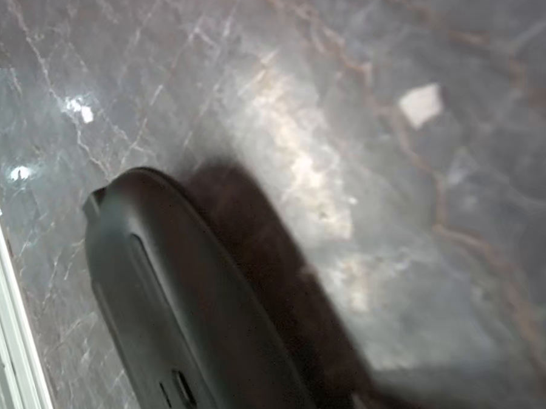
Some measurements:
camera range to the surface at x=470, y=277: 92 millimetres
the surface at x=317, y=384 depth: 113 millimetres
distance from camera to the surface at x=294, y=331: 114 millimetres
distance from the surface at x=317, y=384 to the surface at x=375, y=408: 16 millimetres
